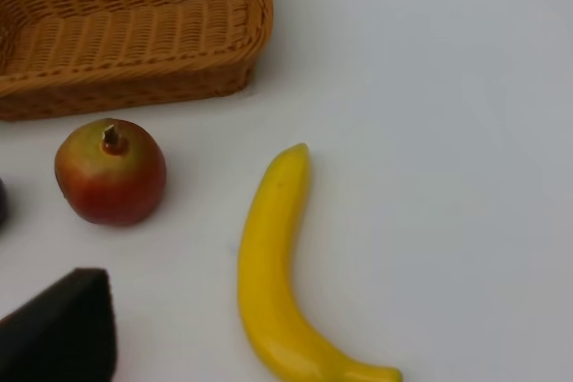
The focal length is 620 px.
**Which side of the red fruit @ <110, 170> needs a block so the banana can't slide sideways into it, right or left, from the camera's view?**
right

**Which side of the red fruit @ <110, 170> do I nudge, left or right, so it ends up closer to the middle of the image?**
left

